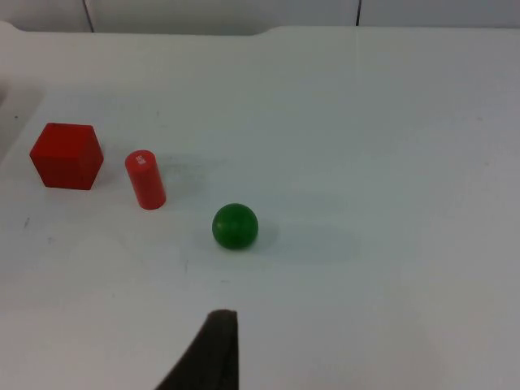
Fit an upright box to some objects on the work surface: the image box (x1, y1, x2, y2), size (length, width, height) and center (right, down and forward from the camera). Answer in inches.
- green ball: [212, 203, 258, 249], [1.5, 1.3, 1.5], [-0.9, 1.4, 18.2] in
- red cylinder: [125, 150, 166, 210], [1.1, 0.9, 2.4], [-4.4, -0.5, 19.3] in

